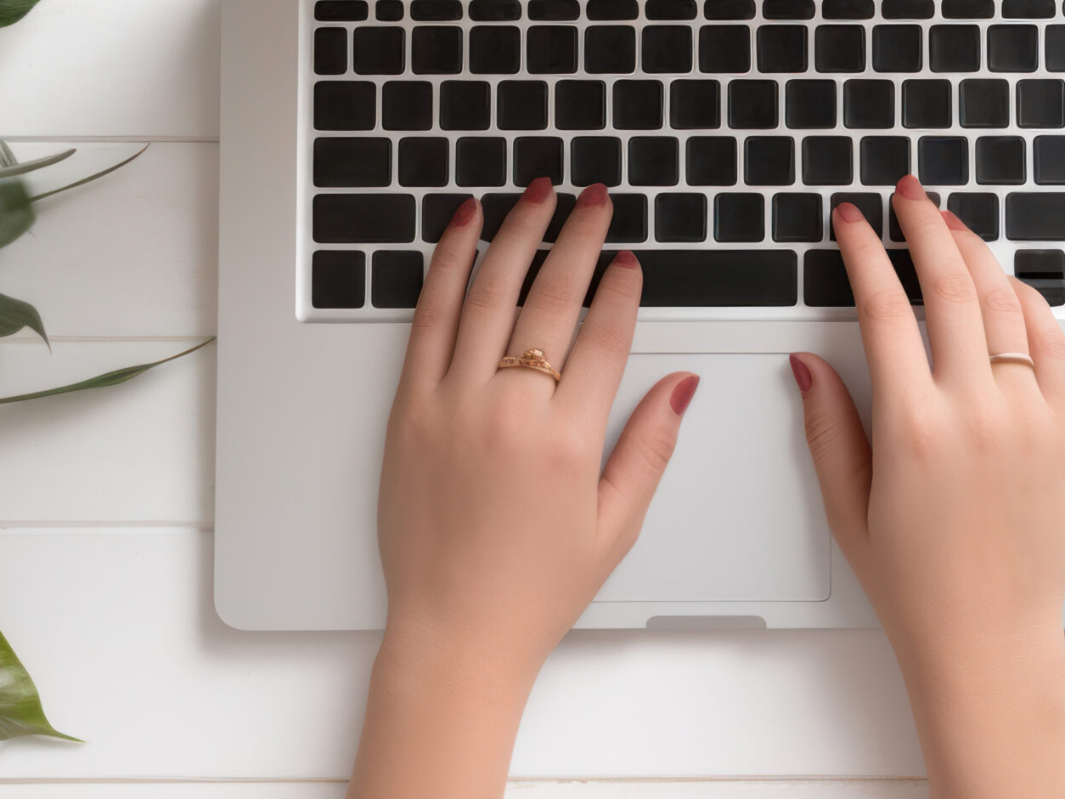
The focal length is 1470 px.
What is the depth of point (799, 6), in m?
0.487
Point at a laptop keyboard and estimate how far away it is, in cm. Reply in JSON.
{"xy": [725, 137], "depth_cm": 48.4}
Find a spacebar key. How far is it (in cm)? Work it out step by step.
Position in the image: (718, 275)
Endpoints: (642, 275), (799, 278)
Apparent size = √((799 − 642)² + (278 − 275)²) = 157 px
True size ≈ 5.2 cm
Distance = focal length × true size / apparent size = 1470 × 5.2 / 157 = 48.7 cm
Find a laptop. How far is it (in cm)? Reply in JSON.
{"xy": [706, 91], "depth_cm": 48.5}
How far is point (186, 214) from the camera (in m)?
0.511
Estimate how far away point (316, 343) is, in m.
0.486
